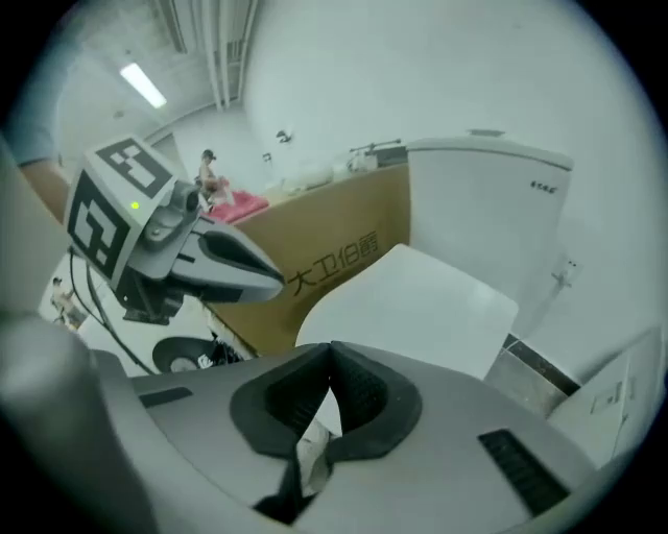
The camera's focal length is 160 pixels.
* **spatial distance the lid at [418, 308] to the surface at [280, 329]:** 42.6cm
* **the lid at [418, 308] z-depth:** 29.2cm
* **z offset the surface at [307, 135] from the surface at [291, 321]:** 49.1cm
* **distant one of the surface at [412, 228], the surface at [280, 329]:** the surface at [280, 329]
